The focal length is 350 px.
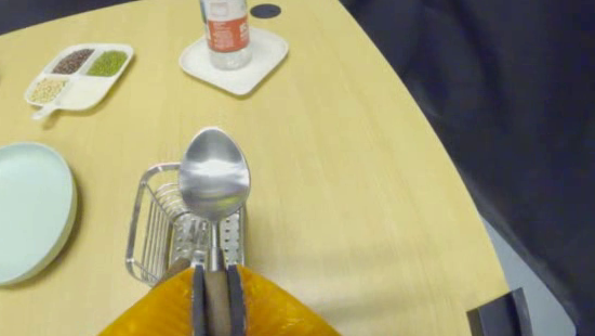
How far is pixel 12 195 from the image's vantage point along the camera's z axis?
31.1cm

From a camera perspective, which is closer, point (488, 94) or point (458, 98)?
point (488, 94)

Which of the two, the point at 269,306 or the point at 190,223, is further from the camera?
the point at 190,223

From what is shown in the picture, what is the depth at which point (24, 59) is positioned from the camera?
491mm

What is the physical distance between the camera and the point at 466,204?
1.105ft

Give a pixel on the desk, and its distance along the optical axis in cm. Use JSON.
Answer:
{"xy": [379, 175], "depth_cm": 36.1}

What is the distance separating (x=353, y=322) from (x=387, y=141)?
226 mm

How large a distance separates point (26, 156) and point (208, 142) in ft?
1.05

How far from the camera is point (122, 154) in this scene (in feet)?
1.21

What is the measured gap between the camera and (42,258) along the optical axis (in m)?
0.25

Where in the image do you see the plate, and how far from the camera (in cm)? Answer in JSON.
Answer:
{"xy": [8, 214], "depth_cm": 29.7}

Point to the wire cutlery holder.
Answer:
[164, 228]

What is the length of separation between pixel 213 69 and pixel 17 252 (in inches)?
14.59

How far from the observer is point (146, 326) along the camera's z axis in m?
0.09

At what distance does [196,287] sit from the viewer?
0.12 m

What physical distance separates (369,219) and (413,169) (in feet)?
0.28

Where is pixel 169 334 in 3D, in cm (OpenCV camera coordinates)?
(-3.5, 6.0, 8.9)

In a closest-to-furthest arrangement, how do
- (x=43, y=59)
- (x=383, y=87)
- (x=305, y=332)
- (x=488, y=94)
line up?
(x=305, y=332), (x=383, y=87), (x=43, y=59), (x=488, y=94)

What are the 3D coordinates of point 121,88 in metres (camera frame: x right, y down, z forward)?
(-0.250, -0.127, 0.442)

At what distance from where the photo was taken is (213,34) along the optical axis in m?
0.40

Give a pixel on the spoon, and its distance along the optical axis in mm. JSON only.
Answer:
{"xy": [214, 175], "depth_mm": 177}
